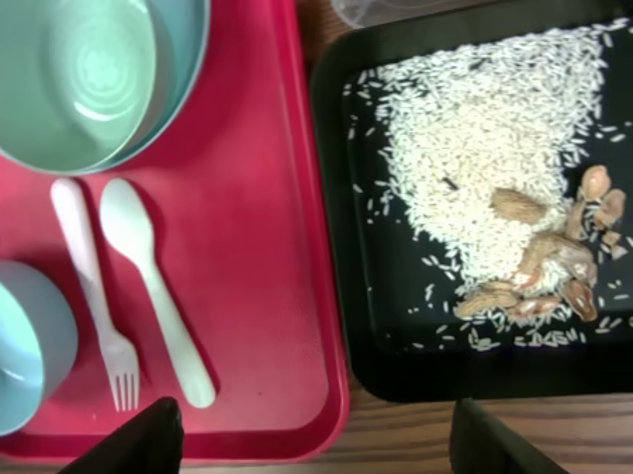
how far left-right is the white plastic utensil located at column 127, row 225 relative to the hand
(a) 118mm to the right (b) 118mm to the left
(b) 118mm to the left

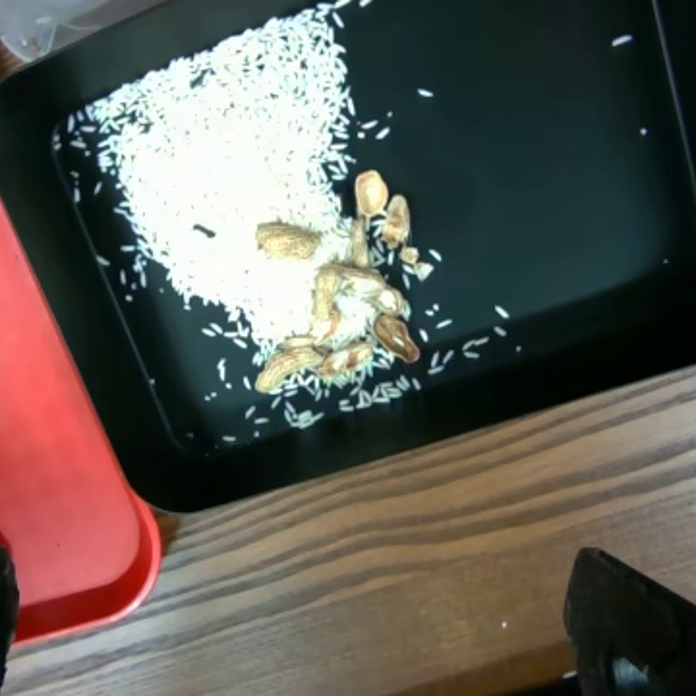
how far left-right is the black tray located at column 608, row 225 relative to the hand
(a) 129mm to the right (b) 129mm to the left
(a) 129mm to the right

